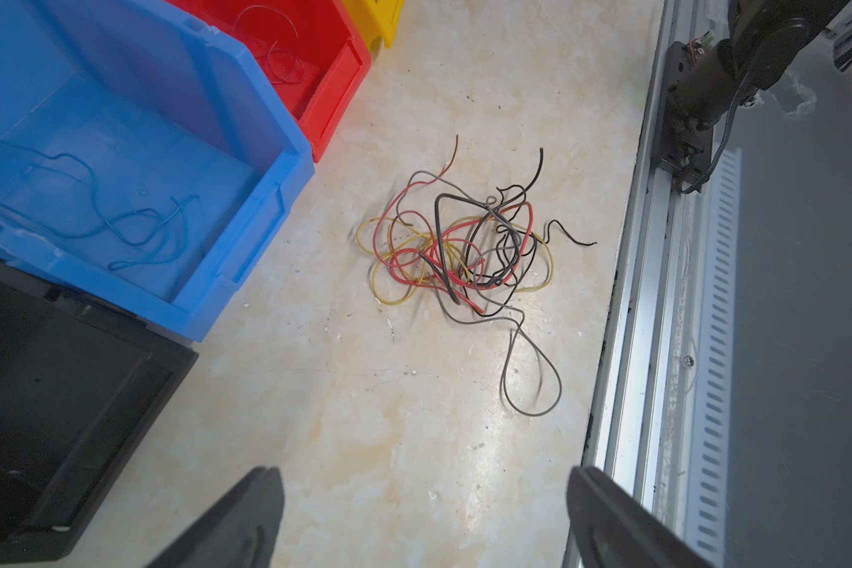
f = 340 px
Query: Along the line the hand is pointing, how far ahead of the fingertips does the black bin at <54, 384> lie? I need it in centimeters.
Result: approximately 11 cm
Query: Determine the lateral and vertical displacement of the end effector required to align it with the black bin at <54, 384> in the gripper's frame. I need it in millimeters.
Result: left 241 mm, then down 67 mm
